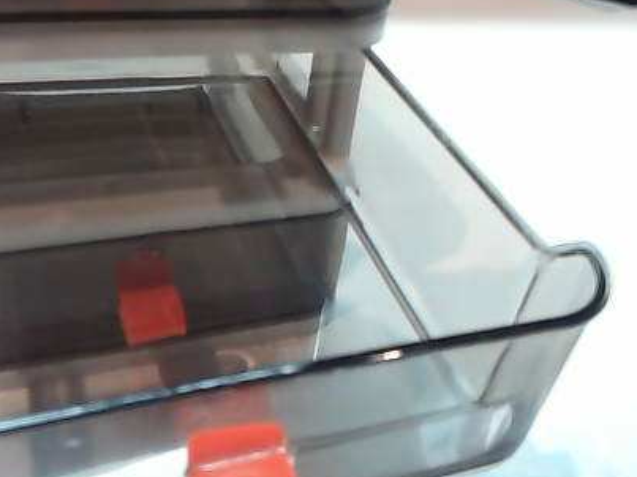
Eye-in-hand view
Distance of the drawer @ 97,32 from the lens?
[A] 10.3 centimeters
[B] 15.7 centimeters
[B]
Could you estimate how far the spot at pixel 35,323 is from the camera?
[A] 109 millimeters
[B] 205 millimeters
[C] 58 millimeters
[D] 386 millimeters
[B]
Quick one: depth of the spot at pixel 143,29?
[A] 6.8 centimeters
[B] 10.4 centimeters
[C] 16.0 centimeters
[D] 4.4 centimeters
[C]
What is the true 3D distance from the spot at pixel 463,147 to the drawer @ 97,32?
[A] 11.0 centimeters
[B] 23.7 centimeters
[B]
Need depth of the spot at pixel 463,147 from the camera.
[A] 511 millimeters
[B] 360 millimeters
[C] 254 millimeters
[B]
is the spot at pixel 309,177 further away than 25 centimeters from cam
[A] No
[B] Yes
[A]
